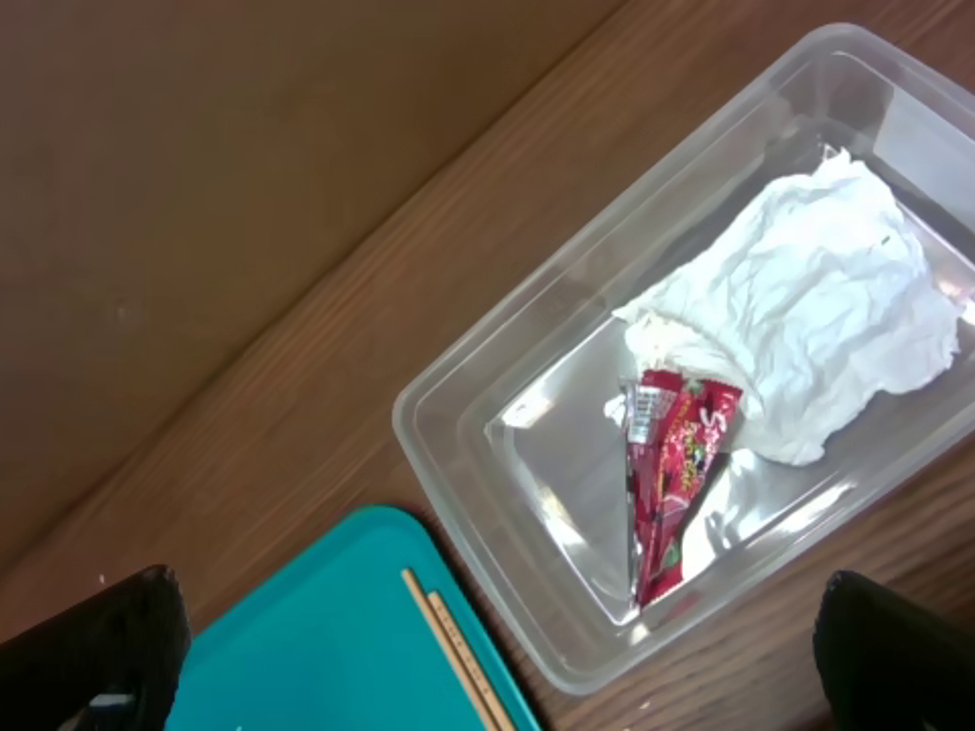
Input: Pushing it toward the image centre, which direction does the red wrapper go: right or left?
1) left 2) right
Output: 1) left
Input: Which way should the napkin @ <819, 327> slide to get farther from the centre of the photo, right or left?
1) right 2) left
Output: 1) right
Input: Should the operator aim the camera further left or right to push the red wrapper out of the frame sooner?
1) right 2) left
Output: 2) left
